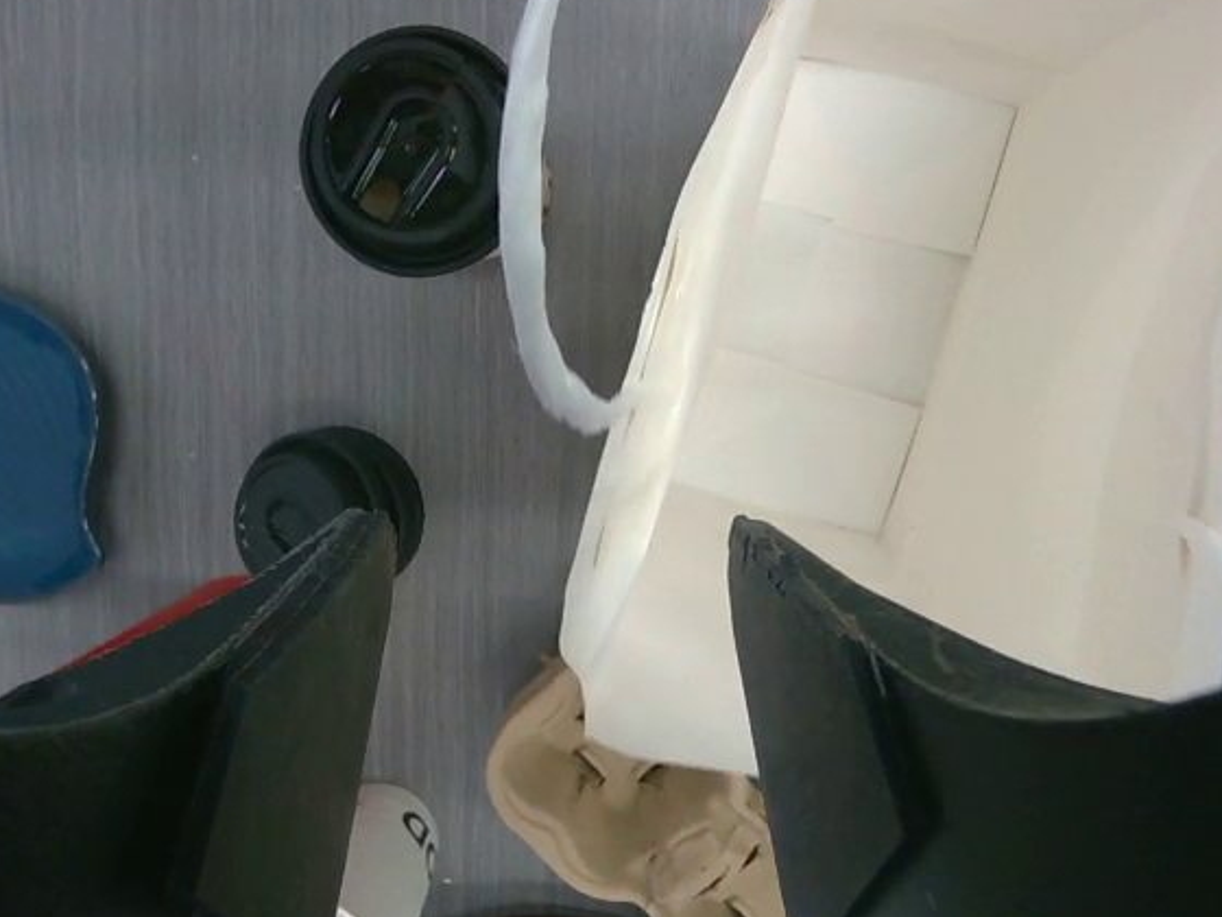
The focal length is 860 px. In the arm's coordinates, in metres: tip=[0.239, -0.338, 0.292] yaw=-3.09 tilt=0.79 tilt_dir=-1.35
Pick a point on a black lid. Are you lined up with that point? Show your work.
Black lid: pixel (398, 138)
Going straight down, the gripper lands at: (580, 503)
Error right in the image: about -0.085 m
Error up in the image: about 0.104 m
Image right, in the arm's axes = (cos(yaw), sin(yaw)) = (cos(-3.09), sin(-3.09)) = (-0.999, -0.052)
Image up, in the arm's axes = (-sin(yaw), cos(yaw)) = (0.052, -0.999)
Move = error right * image right + error up * image up = -0.085 * (-0.999, -0.052) + 0.104 * (0.052, -0.999) = (0.090, -0.099) m
Target = tip + move = (0.239, -0.338) + (0.090, -0.099) = (0.329, -0.437) m
Length of the move = sqrt(0.090^2 + (-0.099)^2) = 0.134 m
Lined up (within 0.02 m)? 0.134 >= 0.02, so no
